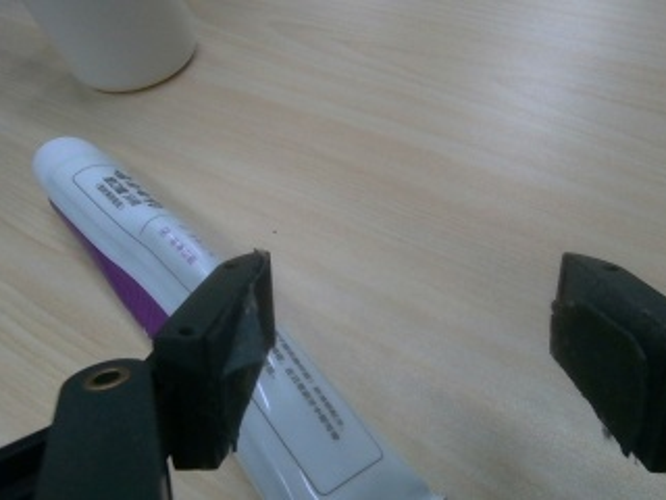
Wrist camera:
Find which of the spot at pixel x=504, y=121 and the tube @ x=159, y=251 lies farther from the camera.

spot at pixel x=504, y=121

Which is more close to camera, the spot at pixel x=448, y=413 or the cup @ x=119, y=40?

spot at pixel x=448, y=413

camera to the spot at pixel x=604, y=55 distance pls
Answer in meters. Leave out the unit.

0.215

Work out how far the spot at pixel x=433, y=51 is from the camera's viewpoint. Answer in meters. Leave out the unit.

0.239

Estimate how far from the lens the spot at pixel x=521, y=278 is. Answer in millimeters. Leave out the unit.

153

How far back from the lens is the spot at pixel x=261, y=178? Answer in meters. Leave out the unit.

0.203

